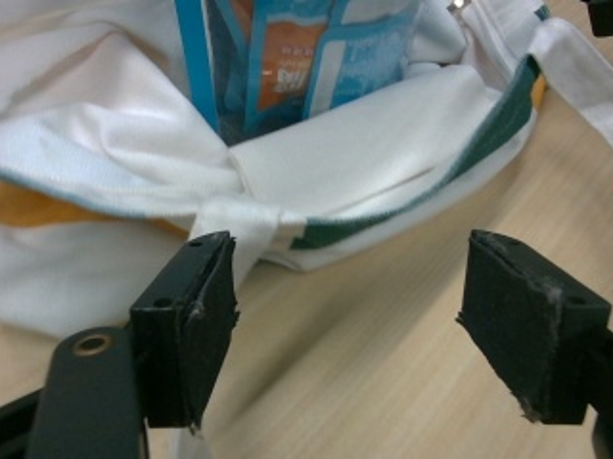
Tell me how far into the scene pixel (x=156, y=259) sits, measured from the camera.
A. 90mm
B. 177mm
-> B
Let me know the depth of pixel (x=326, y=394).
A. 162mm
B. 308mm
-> A
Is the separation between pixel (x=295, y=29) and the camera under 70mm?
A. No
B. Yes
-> A
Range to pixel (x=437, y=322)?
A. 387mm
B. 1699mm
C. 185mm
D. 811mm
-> C
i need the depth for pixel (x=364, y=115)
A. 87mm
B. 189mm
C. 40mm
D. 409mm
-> B
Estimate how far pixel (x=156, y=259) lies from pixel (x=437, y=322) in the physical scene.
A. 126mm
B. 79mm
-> A
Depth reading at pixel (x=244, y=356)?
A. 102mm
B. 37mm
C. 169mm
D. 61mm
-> C
